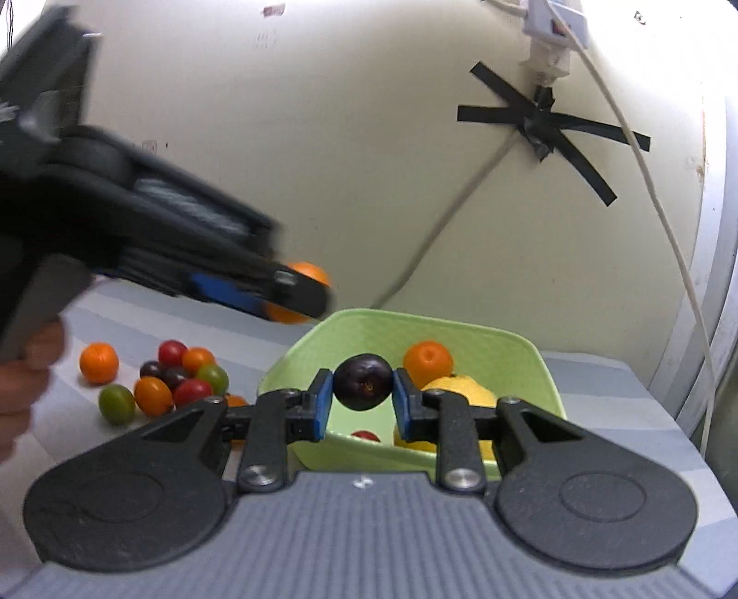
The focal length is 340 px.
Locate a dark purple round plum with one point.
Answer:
[364, 381]

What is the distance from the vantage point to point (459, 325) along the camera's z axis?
292 millimetres

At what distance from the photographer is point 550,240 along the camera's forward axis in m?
0.332

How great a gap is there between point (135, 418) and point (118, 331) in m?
0.189

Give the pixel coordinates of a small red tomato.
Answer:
[365,436]

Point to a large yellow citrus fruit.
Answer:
[461, 388]

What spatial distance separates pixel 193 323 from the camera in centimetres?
38.3

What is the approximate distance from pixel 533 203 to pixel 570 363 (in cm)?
18.5

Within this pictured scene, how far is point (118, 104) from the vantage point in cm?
38.9

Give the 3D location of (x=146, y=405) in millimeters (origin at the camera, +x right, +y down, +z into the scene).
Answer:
(-155, 78, 195)

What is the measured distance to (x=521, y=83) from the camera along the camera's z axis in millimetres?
282

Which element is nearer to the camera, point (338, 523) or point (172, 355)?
point (338, 523)

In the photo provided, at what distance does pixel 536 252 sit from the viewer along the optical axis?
0.339m

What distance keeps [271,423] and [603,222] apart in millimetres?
388

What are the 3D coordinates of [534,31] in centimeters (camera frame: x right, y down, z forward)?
(15.4, -24.3, 21.3)

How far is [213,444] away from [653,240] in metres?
0.457

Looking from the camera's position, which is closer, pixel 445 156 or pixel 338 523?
pixel 338 523

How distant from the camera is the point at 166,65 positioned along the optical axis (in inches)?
13.93

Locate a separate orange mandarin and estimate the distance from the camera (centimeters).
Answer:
(99, 363), 22.0 centimeters

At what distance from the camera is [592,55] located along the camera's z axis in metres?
0.248

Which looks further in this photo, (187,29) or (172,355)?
(187,29)
